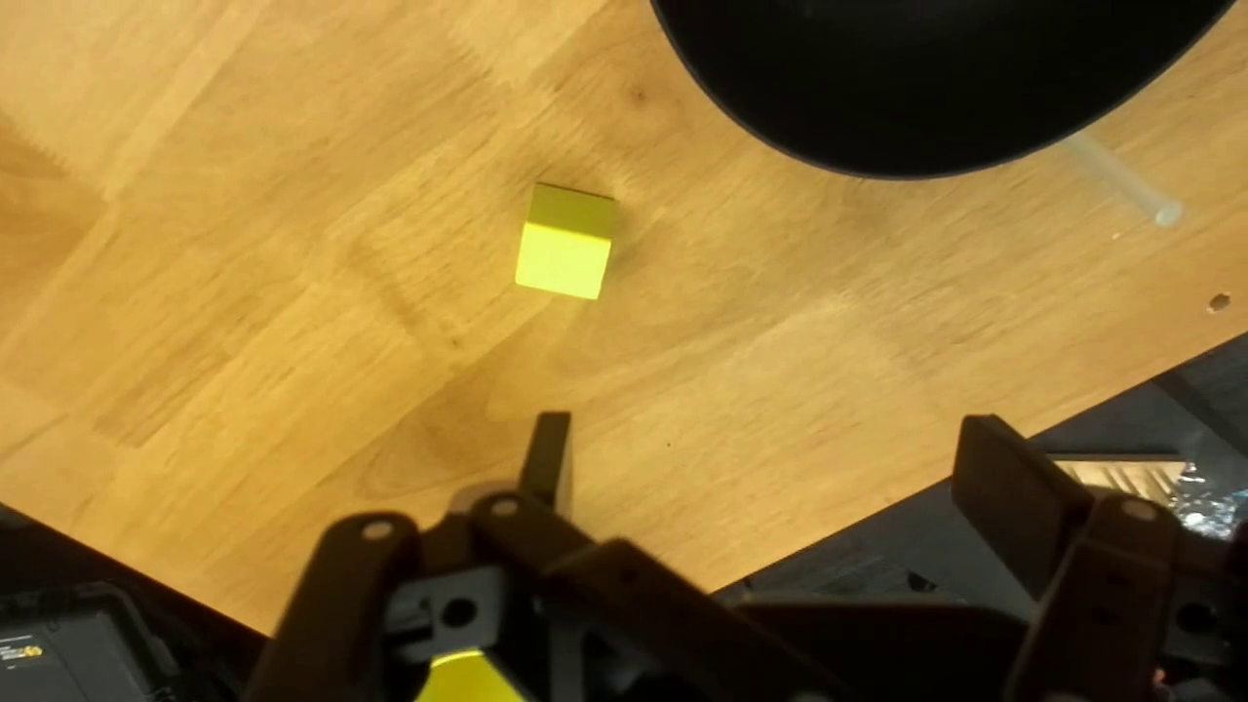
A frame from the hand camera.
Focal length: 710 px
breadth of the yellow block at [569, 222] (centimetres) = 3.5
